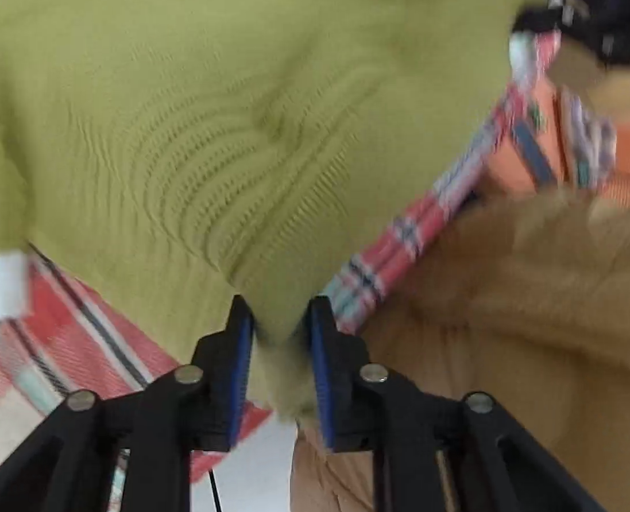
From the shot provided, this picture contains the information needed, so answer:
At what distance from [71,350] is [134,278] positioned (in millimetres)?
74

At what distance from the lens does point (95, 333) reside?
189 mm

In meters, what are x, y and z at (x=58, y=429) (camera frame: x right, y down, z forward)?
(-0.053, 0.039, 0.054)

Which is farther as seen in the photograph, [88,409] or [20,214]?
[20,214]

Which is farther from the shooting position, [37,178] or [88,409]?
[37,178]

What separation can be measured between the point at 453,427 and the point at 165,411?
0.063 m

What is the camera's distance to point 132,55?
0.566ft

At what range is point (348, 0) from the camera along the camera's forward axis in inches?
8.34

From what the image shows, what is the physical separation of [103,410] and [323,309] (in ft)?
0.235

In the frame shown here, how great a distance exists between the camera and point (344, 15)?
20.9cm

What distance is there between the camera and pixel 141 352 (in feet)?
0.649

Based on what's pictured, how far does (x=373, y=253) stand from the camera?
255 mm

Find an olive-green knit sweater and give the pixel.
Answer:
(181, 88)

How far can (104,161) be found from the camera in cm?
16.6

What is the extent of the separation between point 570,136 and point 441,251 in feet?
1.950

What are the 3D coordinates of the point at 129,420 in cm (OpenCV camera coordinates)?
(-4.1, 3.9, 6.7)

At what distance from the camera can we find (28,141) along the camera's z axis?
16.4cm

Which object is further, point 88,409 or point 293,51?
point 293,51
